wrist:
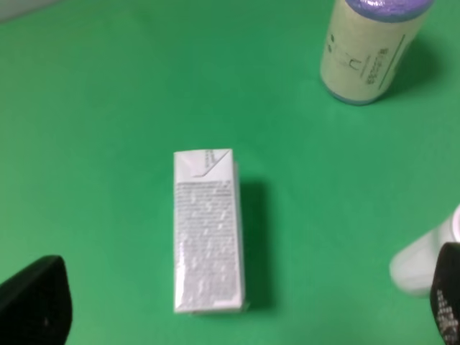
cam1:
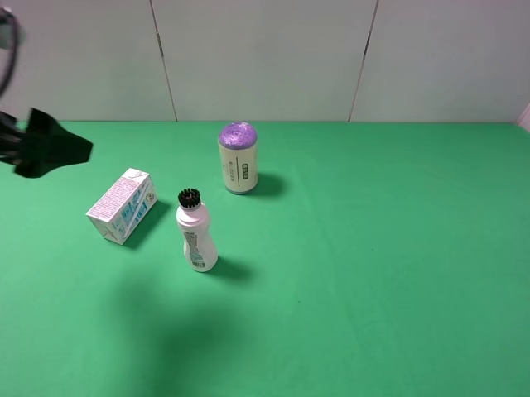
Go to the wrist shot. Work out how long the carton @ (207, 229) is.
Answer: 0.104 m.
